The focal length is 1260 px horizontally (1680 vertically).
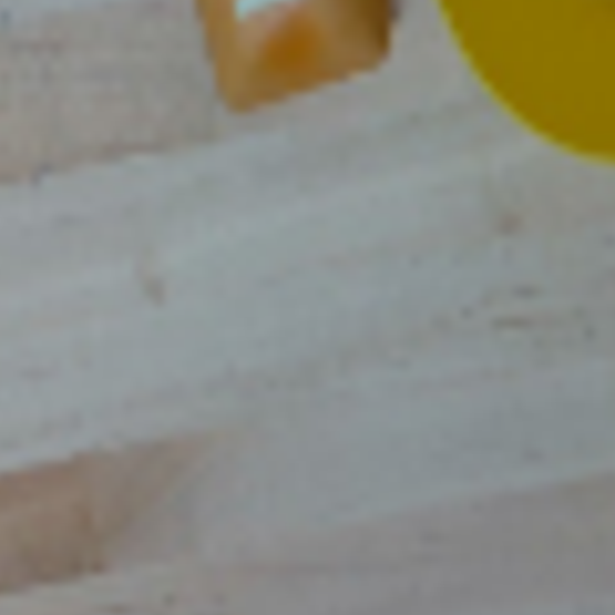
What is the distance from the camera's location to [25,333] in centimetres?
37.8

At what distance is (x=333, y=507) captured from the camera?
0.40m

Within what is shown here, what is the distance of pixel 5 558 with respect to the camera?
41.1 centimetres

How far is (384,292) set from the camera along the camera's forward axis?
364 mm

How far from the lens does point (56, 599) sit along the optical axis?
0.41 m

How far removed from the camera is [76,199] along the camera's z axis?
1.182ft

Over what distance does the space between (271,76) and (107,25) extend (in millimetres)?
53

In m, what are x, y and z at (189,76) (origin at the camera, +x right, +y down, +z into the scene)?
(-0.032, -0.047, 0.343)

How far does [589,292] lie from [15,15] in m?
0.17

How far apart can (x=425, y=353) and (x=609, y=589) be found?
3.46 inches

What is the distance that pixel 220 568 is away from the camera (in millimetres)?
407

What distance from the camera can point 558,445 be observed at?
381mm

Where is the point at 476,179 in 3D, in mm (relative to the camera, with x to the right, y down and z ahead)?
(47, -27, 349)

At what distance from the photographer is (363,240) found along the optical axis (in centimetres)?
35.8

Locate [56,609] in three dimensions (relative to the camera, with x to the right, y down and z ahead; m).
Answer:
(-0.078, 0.071, 0.417)

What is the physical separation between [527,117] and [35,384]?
0.550ft

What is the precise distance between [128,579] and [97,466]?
33 mm

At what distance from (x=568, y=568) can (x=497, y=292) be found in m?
0.08
